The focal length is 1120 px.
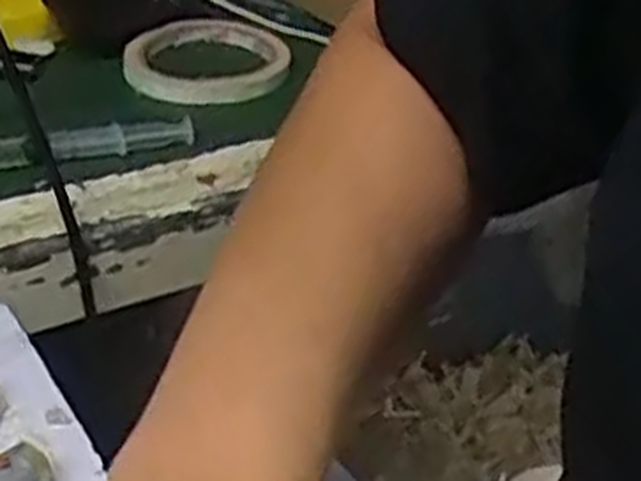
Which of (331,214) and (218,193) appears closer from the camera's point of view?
(331,214)

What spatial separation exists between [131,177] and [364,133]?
0.653ft

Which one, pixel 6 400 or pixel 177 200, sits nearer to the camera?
pixel 6 400

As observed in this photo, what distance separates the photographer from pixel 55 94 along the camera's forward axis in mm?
640

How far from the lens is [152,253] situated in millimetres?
520

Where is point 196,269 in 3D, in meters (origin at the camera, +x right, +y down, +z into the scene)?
(-0.060, 0.014, 0.541)

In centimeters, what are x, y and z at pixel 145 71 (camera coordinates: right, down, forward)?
(-10.3, -9.9, 65.3)

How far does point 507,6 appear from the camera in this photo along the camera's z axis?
1.083ft

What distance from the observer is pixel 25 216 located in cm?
50.2

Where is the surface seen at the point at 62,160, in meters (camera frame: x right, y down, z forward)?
(-0.130, -0.041, 0.559)

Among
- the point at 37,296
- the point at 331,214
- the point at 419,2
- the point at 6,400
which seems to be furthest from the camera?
the point at 37,296

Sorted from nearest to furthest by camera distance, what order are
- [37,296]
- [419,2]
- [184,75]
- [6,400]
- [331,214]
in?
[331,214] → [419,2] → [6,400] → [37,296] → [184,75]

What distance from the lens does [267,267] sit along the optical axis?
0.331m

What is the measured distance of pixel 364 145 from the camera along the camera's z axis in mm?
360

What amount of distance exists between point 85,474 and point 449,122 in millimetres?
177

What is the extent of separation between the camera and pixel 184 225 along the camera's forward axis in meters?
0.523

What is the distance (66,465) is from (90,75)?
0.318m

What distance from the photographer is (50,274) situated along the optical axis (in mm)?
492

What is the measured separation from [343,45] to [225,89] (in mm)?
246

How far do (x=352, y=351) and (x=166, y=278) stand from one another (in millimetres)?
235

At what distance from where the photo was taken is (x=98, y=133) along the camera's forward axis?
1.868ft

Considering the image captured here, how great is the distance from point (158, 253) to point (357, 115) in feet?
0.590

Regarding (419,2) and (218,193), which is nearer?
(419,2)
